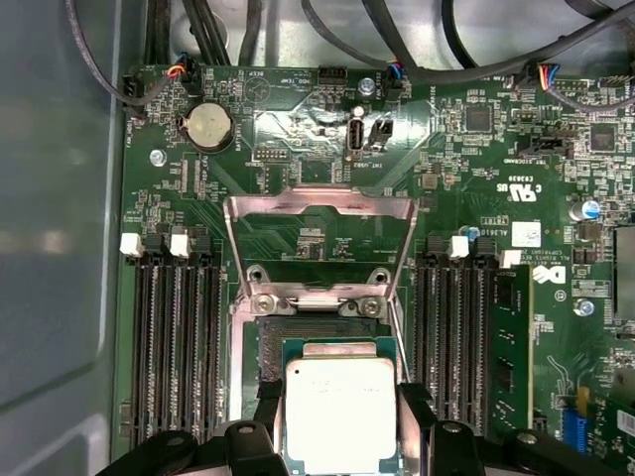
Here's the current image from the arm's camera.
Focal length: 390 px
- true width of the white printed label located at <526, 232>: 13 mm
